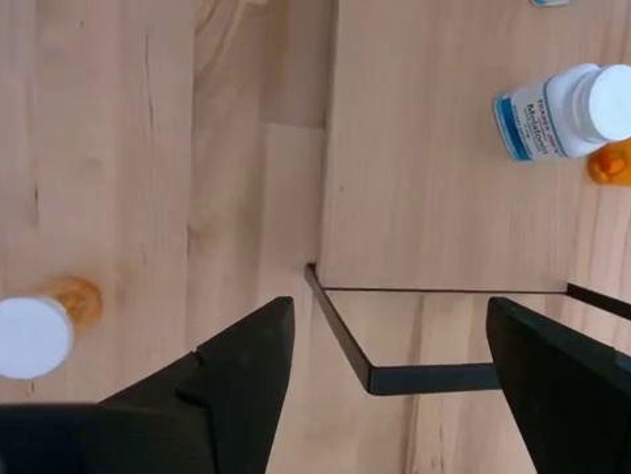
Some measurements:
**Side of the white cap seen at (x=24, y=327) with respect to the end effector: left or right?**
left

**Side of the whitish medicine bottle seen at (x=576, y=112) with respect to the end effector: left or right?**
right

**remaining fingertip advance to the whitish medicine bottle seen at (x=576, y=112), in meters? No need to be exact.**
0.14 m

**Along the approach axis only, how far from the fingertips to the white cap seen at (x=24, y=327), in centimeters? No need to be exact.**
9 cm

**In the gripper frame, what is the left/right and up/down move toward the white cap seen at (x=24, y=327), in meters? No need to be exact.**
left: 0.18 m, then down: 0.06 m

